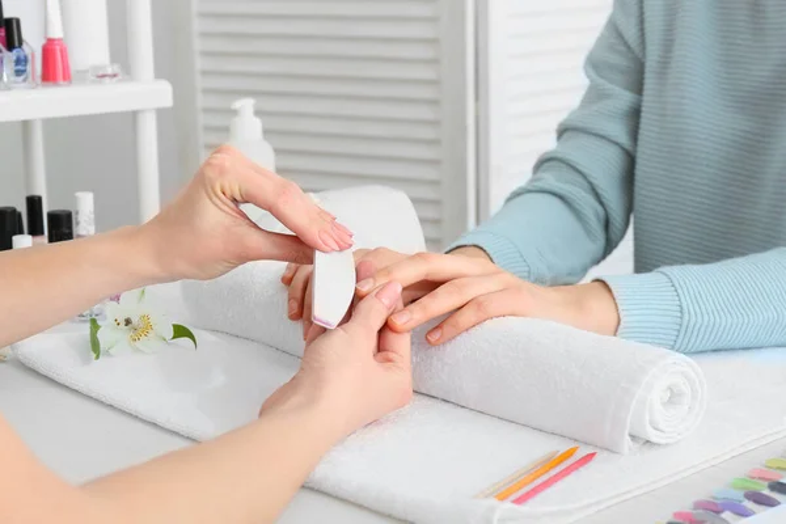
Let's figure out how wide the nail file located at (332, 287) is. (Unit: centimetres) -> 2.9 centimetres
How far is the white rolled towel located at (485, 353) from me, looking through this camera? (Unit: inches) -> 50.2 inches
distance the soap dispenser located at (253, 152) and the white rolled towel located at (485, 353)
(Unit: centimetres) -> 49.5 centimetres
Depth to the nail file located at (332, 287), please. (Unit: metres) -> 1.270 metres
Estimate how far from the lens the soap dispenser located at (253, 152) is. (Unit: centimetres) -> 170.1 centimetres
